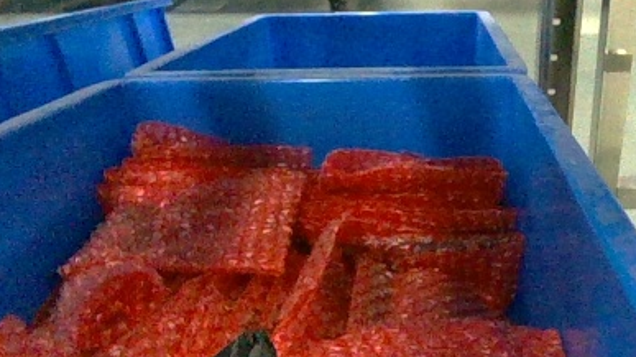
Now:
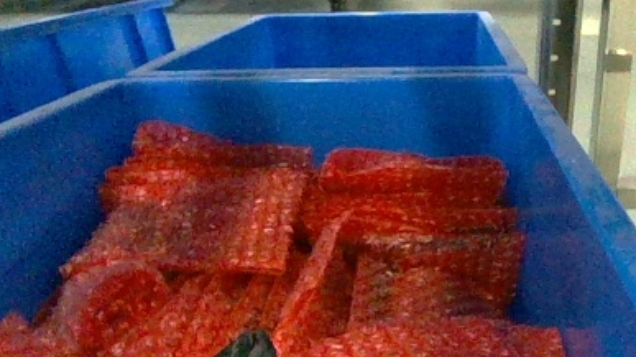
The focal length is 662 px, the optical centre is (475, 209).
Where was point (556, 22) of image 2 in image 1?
[555, 21]
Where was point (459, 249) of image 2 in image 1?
[458, 250]
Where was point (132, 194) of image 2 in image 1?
[130, 195]
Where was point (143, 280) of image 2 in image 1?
[142, 281]
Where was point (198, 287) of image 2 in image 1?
[196, 288]
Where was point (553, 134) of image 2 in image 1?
[552, 134]
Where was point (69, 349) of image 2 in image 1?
[67, 351]
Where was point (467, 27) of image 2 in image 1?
[467, 26]
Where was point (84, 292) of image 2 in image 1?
[82, 293]
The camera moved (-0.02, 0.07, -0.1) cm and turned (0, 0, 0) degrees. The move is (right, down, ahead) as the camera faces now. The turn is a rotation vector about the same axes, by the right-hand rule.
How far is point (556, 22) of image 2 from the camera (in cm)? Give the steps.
Match in image 1: (555, 21)
Lens distortion: small
Without the rotation = (555, 21) rotated by (0, 0, 0) degrees = (555, 21)
Shift in x = 555 - 556 = -1 px, too small to triangulate
Estimated depth ≈ 83.3 cm
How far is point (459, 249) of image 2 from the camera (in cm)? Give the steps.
Match in image 1: (458, 250)
Lens distortion: small
Without the rotation = (458, 250) rotated by (0, 0, 0) degrees = (458, 250)
Shift in x = 458 - 459 = -1 px, too small to triangulate
Estimated depth ≈ 45.3 cm
